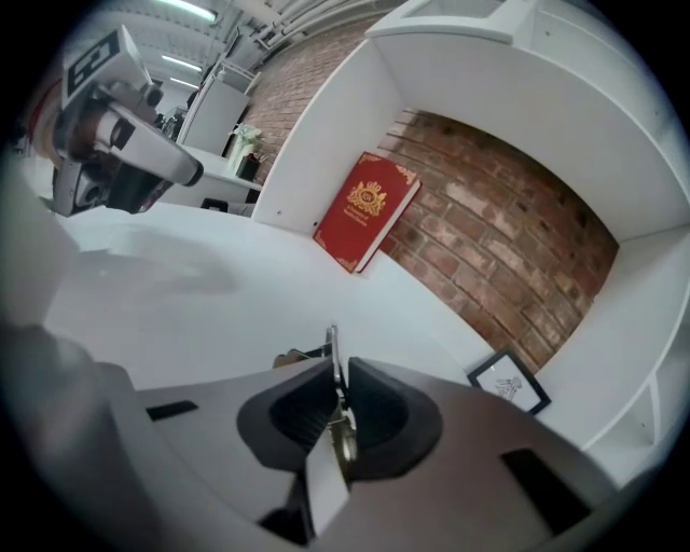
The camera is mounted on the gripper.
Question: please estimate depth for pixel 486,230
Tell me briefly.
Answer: Approximately 32.9 cm.

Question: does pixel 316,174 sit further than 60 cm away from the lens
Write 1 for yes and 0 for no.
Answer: 0

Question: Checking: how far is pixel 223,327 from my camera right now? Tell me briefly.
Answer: Roughly 12.0 cm from the viewpoint.

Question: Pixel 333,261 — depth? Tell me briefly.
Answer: 40.1 cm.

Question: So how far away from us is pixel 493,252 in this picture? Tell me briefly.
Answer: Roughly 32.4 cm from the viewpoint.

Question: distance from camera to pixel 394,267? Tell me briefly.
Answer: About 40.1 cm.

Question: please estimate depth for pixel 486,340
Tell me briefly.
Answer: 33.2 cm from the camera.

